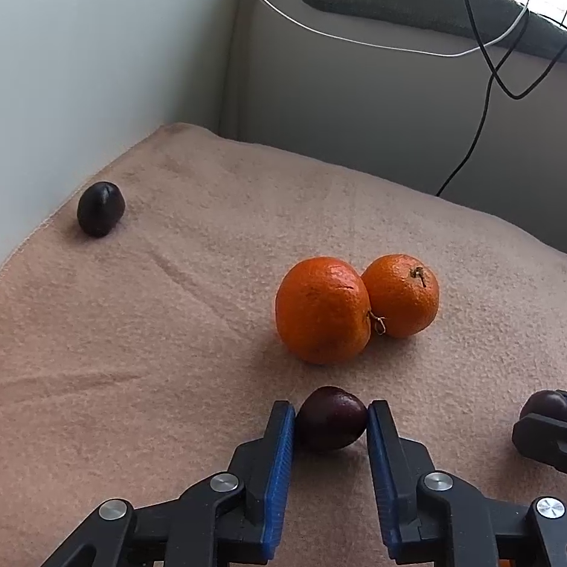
**Question:** With the gripper opened to 40 mm, will the dark red round plum located at (331, 417) fit between the fingers? Answer yes or no.
**Answer:** Yes

**Question:** Can you measure the peach fleece blanket located at (108, 337) to the dark red round plum located at (331, 417)? Roughly is fine.
**Answer:** Approx. 91 mm

